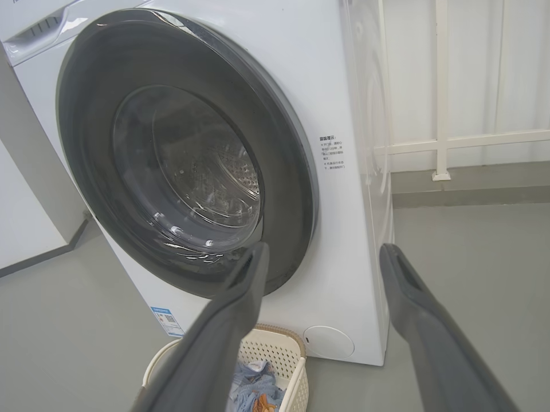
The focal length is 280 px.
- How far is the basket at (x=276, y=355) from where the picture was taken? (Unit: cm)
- Roughly 60.9 cm.
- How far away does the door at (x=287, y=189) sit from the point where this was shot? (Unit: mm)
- Roughly 393 mm.
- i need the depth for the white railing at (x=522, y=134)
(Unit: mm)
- Roughly 1088 mm.
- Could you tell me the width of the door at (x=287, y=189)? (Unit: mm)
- Roughly 451 mm.
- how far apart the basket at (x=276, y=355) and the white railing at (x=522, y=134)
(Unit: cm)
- Roughly 120.2 cm.
